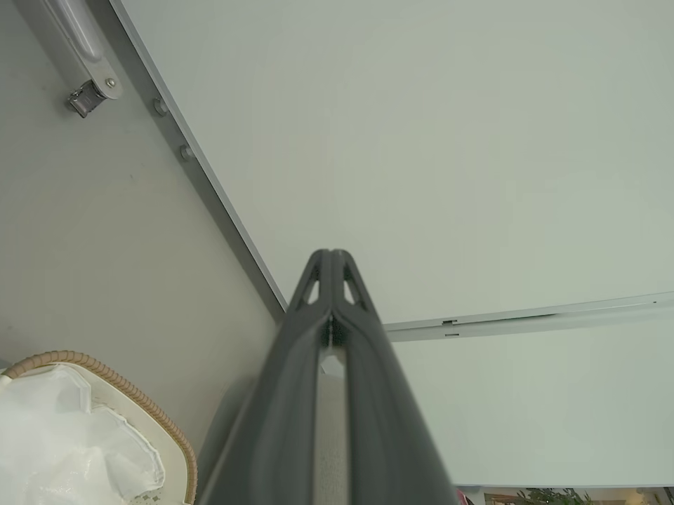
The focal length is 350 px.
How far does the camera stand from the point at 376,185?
62.9cm

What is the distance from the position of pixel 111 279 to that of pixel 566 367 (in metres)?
0.989

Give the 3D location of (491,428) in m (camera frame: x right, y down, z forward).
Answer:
(0.469, 0.538, 1.072)

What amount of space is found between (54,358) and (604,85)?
2.373ft

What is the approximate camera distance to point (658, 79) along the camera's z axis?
17.80 inches

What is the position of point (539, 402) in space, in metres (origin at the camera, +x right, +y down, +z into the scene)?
(0.547, 0.406, 0.953)

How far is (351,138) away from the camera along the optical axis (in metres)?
0.578

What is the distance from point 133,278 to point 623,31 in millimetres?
766

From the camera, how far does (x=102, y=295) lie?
1.553ft

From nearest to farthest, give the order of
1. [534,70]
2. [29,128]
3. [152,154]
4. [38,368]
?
[38,368], [29,128], [534,70], [152,154]

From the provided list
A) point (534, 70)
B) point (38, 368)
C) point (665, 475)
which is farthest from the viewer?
point (665, 475)

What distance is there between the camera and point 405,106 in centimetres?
53.5

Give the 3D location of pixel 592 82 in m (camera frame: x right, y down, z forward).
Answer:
(0.354, -0.236, 0.473)

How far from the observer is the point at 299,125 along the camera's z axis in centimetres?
57.3

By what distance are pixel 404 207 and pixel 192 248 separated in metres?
0.419

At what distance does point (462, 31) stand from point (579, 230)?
1.337 feet

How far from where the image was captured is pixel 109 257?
492 mm

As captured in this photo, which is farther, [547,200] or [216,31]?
[547,200]

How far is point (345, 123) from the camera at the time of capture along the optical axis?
562mm

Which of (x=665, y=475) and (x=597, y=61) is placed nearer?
(x=597, y=61)

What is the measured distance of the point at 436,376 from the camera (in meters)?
0.950

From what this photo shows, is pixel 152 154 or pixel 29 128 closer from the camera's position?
pixel 29 128

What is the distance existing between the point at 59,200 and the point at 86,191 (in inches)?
1.71
